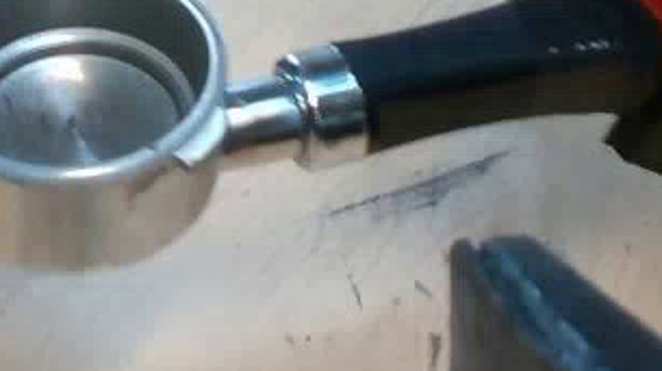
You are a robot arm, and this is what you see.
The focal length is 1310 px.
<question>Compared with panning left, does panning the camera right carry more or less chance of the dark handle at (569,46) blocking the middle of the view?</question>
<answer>more</answer>
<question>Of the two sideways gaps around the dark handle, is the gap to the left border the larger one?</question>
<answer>yes</answer>
